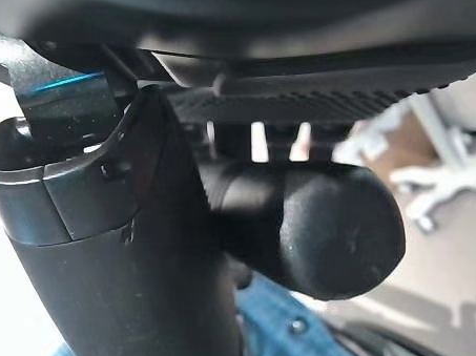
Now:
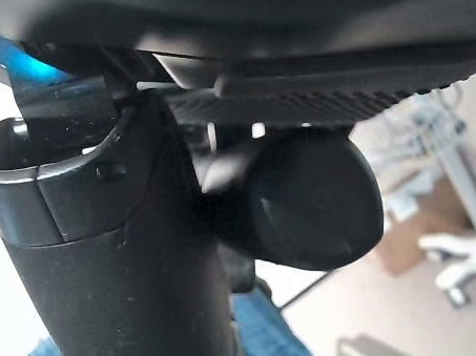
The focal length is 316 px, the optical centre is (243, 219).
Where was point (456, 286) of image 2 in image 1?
[425, 215]
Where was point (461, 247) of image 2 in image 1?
[428, 177]
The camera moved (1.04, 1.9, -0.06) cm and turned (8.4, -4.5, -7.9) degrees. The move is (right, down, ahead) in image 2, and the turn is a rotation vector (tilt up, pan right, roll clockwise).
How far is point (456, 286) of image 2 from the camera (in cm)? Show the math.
In image 1: (425, 215)
Lens distortion: small
Corrected for the turn = (425, 215) rotated by (-8.4, 4.5, 7.9) degrees = (458, 291)
Shift in y = 291 - 286 = 5 px, too small to triangulate
Depth by eye ≈ 107.4 cm
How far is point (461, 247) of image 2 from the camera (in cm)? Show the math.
In image 1: (428, 177)
Lens distortion: small
Corrected for the turn = (428, 177) rotated by (-8.4, 4.5, 7.9) degrees = (463, 251)
Shift in y = 251 - 247 = 4 px, too small to triangulate
Depth by eye ≈ 116.3 cm
